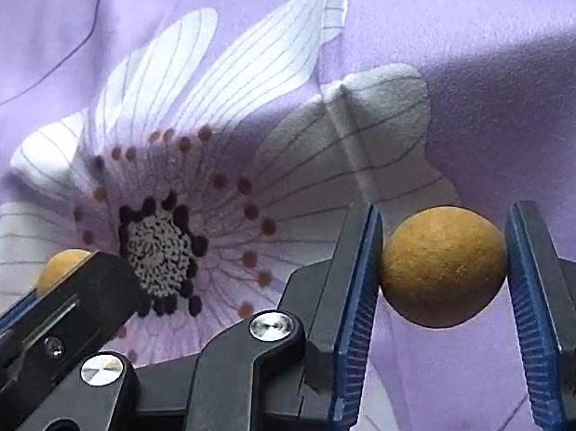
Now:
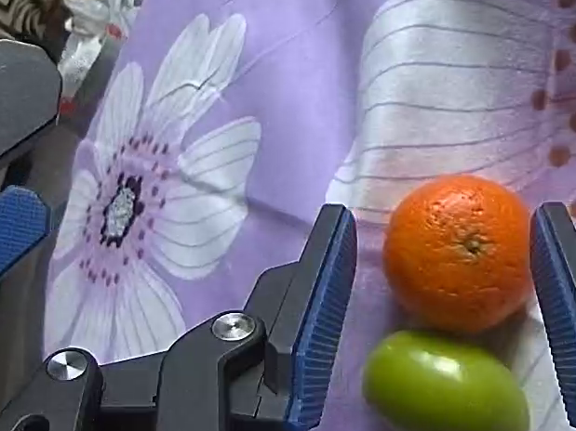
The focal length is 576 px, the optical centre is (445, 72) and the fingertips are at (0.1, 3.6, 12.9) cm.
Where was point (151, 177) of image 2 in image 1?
out of view
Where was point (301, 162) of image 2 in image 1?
out of view
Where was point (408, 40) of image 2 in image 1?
[0, 246]
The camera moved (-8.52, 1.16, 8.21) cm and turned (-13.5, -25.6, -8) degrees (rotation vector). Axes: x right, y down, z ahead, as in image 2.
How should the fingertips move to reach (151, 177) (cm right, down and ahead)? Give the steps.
Match in image 1: out of view, so can't triangulate
Estimated depth ≈ 27.9 cm
Right of the camera ≈ -15.9 cm
Down from the camera ≈ 5.7 cm
Offset = (right, down, depth) − fingertips = (-15.9, 5.7, 27.9) − (0.1, 3.6, 12.9) = (-16.0, 2.1, 15.0) cm
Would the fingertips close on that exact spot? no
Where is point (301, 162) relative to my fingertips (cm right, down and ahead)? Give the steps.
Match in image 1: out of view, so can't triangulate
Estimated depth ≈ 20.5 cm
Right of the camera = (x − centre x) × depth ÷ focal length = (301 − 445) × 20.5 ÷ 576 = -5.1 cm
Down from the camera = (y − centre y) × depth ÷ focal length = (162 − 72) × 20.5 ÷ 576 = 3.2 cm
Offset = (right, down, depth) − fingertips = (-5.1, 3.2, 20.5) − (0.1, 3.6, 12.9) = (-5.2, -0.4, 7.6) cm
Would the fingertips close on that exact spot? no
